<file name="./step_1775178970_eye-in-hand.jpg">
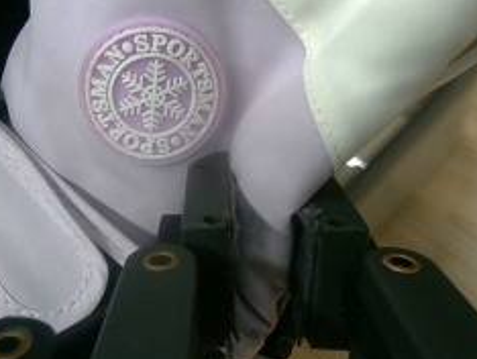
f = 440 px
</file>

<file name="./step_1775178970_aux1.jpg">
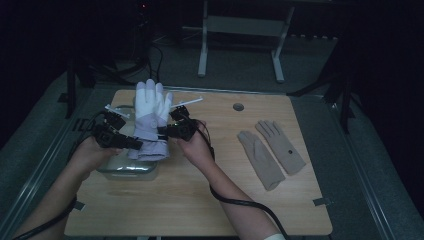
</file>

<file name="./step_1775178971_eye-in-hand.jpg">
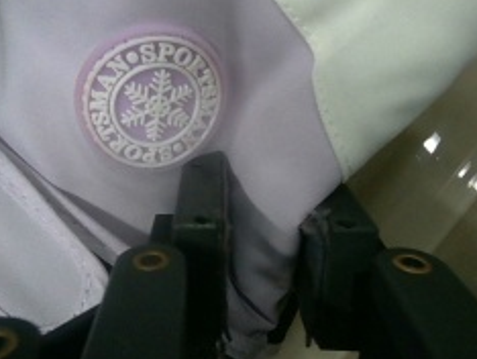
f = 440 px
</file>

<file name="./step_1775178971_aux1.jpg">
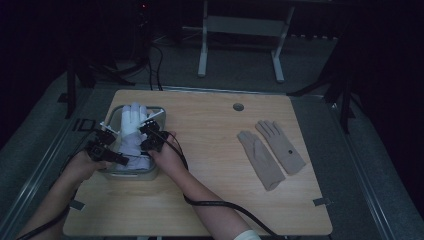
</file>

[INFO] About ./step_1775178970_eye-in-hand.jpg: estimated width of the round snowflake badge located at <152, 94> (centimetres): 2.6
